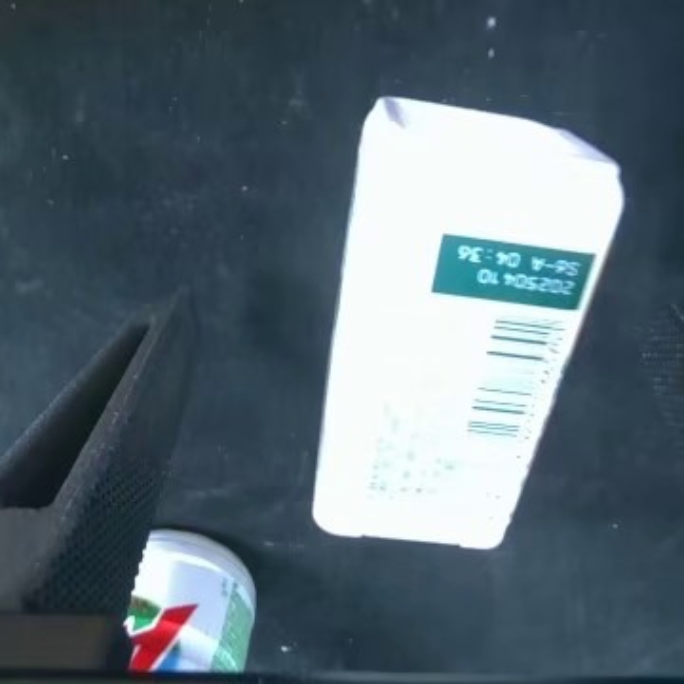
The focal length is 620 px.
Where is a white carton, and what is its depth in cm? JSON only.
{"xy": [487, 202], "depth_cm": 8.9}
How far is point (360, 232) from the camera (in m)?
0.095
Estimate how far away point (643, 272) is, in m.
0.138
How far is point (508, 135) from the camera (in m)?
0.102
